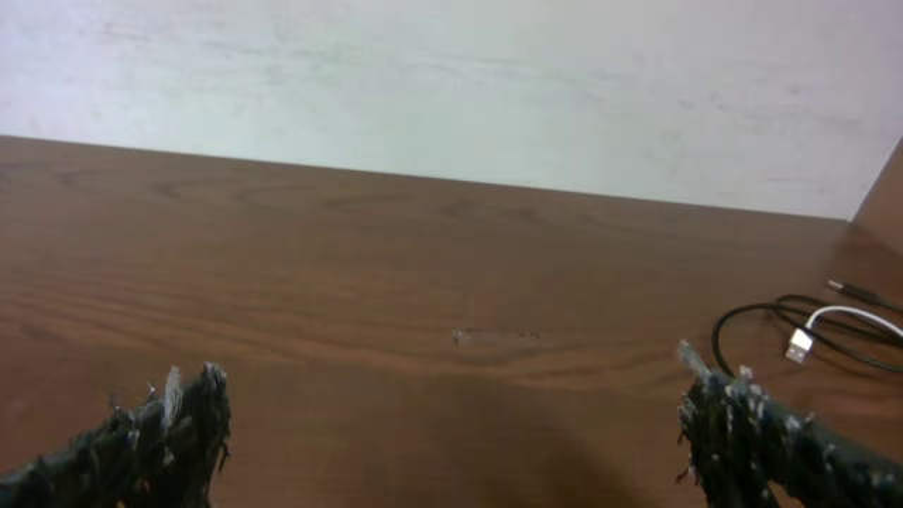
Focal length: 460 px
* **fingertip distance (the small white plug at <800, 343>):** 41 centimeters
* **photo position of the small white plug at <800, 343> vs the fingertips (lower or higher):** higher
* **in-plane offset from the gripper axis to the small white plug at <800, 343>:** right 29 centimeters / down 16 centimeters
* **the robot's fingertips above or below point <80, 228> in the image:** below
